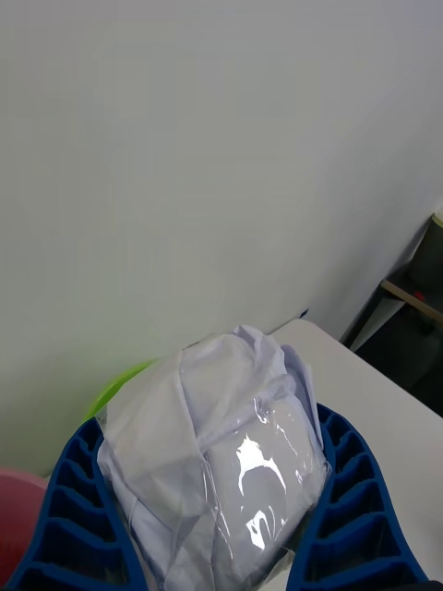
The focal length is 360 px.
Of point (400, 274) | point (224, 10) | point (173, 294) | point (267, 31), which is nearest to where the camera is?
point (224, 10)

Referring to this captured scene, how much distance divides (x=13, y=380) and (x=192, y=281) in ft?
0.670

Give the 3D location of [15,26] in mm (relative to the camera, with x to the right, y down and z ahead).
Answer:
(-100, -132, 175)

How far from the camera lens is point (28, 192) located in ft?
0.740

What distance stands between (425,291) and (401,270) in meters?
0.131

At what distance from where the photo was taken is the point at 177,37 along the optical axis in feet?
0.785

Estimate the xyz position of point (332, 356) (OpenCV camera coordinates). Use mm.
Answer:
(224, 118, 721)

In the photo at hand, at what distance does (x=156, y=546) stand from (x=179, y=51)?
10.97 inches

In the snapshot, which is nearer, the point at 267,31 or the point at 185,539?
the point at 185,539

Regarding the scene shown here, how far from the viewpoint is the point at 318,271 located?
73.3 centimetres

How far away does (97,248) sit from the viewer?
29.2 cm

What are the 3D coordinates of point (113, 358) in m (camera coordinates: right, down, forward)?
(-0.116, 0.066, 0.393)

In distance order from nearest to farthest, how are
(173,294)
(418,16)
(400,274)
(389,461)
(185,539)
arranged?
(185,539) < (173,294) < (418,16) < (389,461) < (400,274)

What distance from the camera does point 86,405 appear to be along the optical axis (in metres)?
0.406

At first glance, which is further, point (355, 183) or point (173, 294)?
point (355, 183)

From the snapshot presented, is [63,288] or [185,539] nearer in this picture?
[185,539]

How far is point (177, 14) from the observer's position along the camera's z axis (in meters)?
0.230

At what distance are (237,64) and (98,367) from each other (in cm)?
31.2

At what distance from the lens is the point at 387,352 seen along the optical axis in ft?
7.137

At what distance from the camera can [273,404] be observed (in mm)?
99

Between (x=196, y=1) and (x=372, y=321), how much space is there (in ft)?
5.548

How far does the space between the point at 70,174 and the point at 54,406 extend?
23.9cm

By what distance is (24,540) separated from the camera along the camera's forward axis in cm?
23.3
